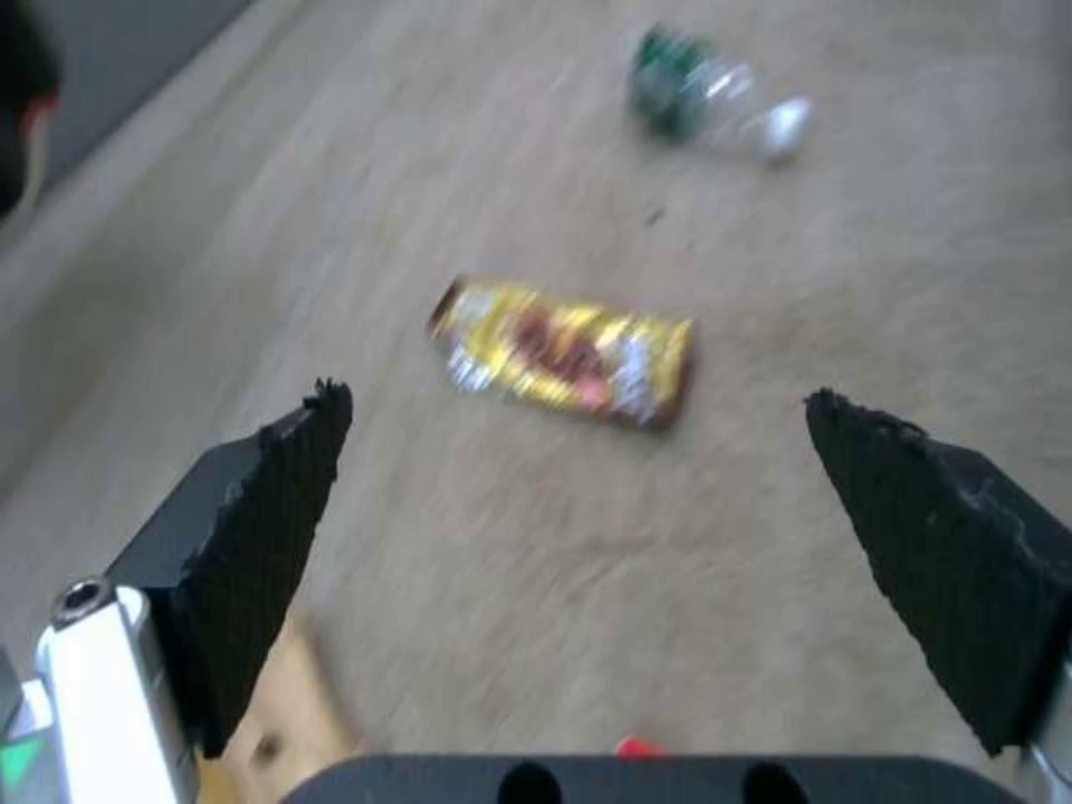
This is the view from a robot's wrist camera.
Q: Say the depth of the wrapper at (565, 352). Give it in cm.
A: 40.8 centimeters.
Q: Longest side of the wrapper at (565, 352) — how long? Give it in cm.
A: 21.5 centimeters.
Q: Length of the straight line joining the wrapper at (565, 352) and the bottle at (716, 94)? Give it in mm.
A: 230 millimeters.
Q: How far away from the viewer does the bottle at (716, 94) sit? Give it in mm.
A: 473 millimeters.
